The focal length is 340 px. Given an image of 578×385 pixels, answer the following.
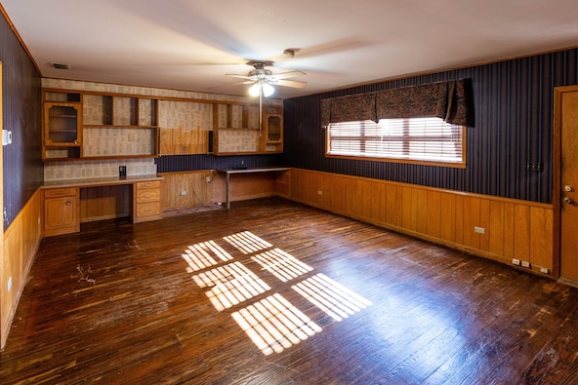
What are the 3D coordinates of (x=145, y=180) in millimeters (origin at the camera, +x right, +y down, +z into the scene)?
(-2431, -200, 5812)

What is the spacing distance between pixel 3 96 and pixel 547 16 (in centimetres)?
420

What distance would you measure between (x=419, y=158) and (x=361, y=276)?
2.39 metres

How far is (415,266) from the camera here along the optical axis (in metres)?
3.94

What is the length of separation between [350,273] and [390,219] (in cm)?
212

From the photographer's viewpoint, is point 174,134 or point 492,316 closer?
point 492,316

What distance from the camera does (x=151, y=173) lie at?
649 centimetres

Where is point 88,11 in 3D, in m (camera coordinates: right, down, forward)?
(-1.53, -1.38, 2.60)

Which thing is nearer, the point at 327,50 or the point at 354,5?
the point at 354,5

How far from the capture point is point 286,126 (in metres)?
8.02

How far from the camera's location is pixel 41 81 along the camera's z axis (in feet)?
17.2

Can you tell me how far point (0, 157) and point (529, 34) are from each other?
173 inches

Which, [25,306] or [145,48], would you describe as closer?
[25,306]

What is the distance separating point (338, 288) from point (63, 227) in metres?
4.27

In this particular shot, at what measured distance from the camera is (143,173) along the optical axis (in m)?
6.43

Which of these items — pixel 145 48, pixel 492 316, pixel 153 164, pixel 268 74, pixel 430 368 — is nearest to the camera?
pixel 430 368

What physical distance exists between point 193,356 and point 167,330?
0.42 meters

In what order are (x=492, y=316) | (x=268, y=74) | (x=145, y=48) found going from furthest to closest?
(x=268, y=74), (x=145, y=48), (x=492, y=316)

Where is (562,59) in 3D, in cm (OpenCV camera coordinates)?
(281, -136, 344)

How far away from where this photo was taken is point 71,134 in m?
5.53

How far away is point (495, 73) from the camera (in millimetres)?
4023

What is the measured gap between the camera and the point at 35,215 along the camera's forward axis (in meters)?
4.37

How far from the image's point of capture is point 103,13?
104 inches
